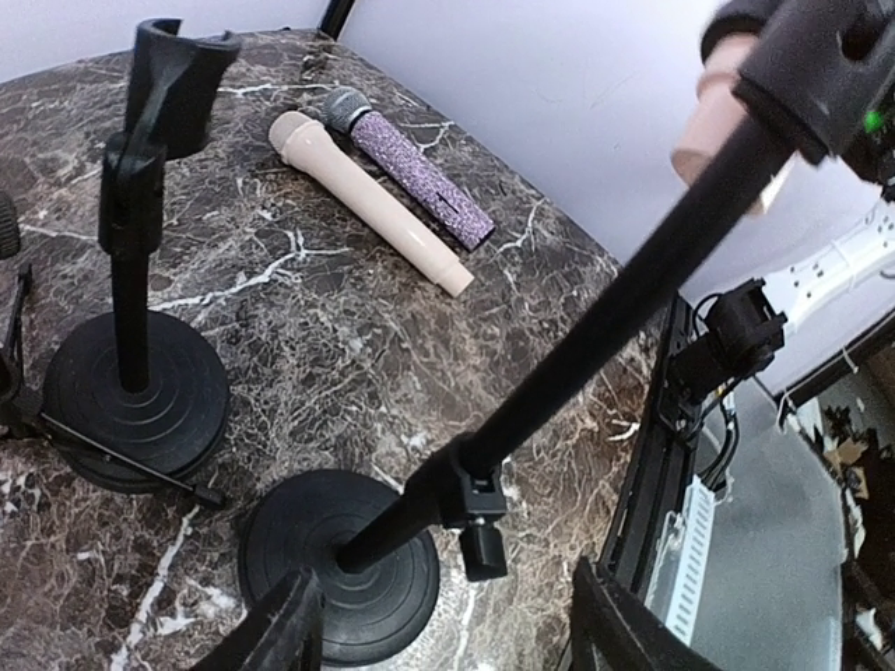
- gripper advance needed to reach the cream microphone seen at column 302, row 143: 36.3 centimeters
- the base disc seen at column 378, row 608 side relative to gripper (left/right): left
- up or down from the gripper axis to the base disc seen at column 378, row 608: down
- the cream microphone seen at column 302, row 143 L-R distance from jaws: left: 12.2 centimeters
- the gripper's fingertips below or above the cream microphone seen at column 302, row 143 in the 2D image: below
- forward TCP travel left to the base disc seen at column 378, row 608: 8.3 centimeters
